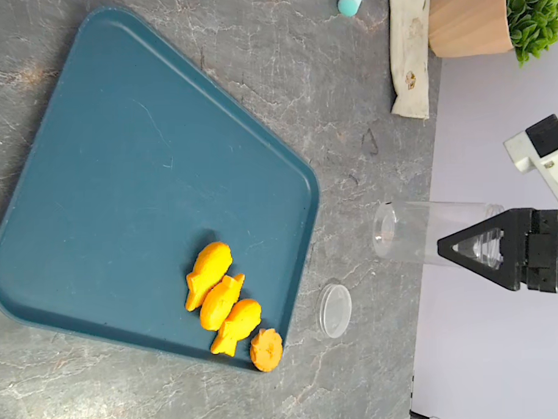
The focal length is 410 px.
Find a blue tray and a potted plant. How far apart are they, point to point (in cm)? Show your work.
Blue tray: at (153, 173), depth ≈ 33.3 cm
Potted plant: at (499, 5), depth ≈ 57.9 cm
Offset across the image ≈ 50.8 cm
Depth offset = 57.9 - 33.3 = 24.6 cm
Distance = √(offset across the image² + depth offset²) = √(50.8² + 24.6²) = 56.4 cm
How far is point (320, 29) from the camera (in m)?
0.480
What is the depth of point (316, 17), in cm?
47.4
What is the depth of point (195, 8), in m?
0.356
